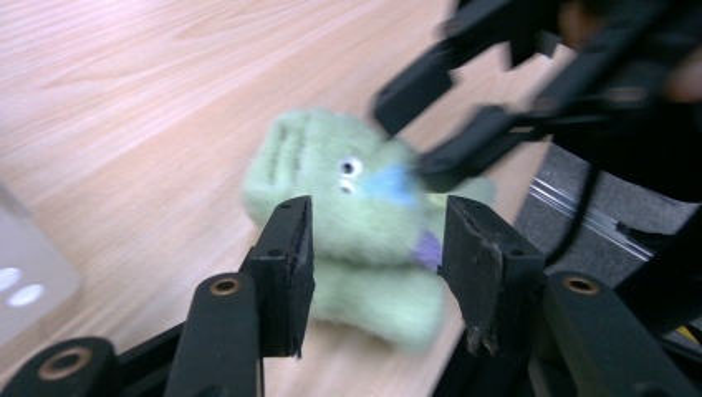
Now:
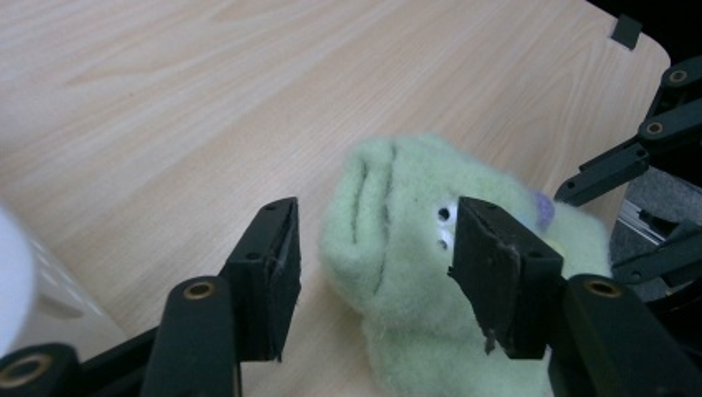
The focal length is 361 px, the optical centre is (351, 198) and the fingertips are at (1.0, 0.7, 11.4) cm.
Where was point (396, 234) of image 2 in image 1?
[304, 177]
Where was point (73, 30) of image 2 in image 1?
[53, 46]
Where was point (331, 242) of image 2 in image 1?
[250, 183]
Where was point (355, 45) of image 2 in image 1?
[300, 56]
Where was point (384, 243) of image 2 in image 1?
[292, 182]
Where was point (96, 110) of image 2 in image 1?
[68, 106]
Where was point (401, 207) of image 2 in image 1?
[309, 157]
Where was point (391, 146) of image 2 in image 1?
[306, 115]
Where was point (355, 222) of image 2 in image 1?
[272, 173]
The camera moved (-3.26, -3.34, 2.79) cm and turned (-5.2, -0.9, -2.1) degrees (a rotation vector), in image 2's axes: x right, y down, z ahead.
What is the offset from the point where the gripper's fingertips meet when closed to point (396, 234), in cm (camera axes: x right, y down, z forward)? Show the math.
Match in image 1: (304, 177)
Lens distortion: small
With the camera's turn undone = (304, 177) rotated by (5.2, 0.9, 2.1) degrees = (311, 142)
Shift in y = 142 − 234 = -92 px
Pixels from centre = 142 − 198 = -56 px
Depth = (focal length × move down − pixels from centre × move ahead) / shift = (361 × (-3.34) − (-56) × 2.79) / (-92) = (-1205.74 − (-156.24)) / (-92) = -1049.5 / (-92) = 11.4 cm
Right of the camera = (x − centre x) × depth / focal length = (396 − 351) × 11.4 / 361 = 1.4 cm
Down from the camera = (y − centre y) × depth / focal length = (234 − 198) × 11.4 / 361 = 1.1 cm
From the fingertips = (right, down, depth) − fingertips = (1.4, 1.1, 11.4) − (1.0, 0.7, 11.4) = (0.4, 0.4, 0.0) cm
If I closed now, would that point be between the fingertips? yes
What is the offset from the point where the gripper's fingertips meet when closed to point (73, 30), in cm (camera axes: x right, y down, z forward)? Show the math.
Match in image 1: (53, 46)
Lens distortion: small
With the camera's turn undone = (53, 46) rotated by (5.2, 0.9, 2.1) degrees = (56, -3)
Shift in y = -3 − 30 = -33 px
Pixels from centre = -3 − 198 = -201 px
Depth = (focal length × move down − pixels from centre × move ahead) / shift = (361 × (-3.34) − (-201) × 2.79) / (-33) = (-1205.74 − (-560.79)) / (-33) = -644.95 / (-33) = 19.5 cm
Right of the camera ≈ -15.1 cm
Down from the camera ≈ -9.2 cm
From the fingertips = (right, down, depth) − fingertips = (-15.1, -9.2, 19.5) − (1.0, 0.7, 11.4) = (-16.1, -9.9, 8.1) cm
If I closed now, would that point be between the fingertips? no
